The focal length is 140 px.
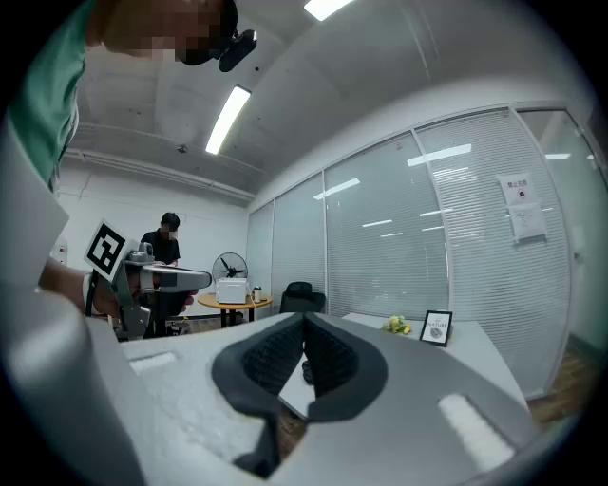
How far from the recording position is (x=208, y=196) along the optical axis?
2.920 metres

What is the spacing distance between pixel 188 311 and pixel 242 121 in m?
3.955

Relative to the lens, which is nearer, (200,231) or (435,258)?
(435,258)

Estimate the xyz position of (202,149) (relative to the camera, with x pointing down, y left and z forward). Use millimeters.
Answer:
(-1886, 2103, 2260)

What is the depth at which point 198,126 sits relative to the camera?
1913 millimetres

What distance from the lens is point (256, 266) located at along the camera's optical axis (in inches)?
108.12

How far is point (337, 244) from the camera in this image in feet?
4.918

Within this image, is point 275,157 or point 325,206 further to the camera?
point 275,157

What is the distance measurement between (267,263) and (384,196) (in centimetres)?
206.1

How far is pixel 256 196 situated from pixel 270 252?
1.664 meters

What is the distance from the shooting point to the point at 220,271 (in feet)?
9.092

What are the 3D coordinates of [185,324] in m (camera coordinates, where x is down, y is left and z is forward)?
(1.568, 2.270, 2.016)

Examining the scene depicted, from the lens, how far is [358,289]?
125.4cm

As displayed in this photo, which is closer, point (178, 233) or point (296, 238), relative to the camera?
point (296, 238)

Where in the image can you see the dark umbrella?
(307, 369)

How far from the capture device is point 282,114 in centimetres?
207.3

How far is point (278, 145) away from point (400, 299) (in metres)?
3.409

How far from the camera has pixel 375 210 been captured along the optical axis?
48.99 inches
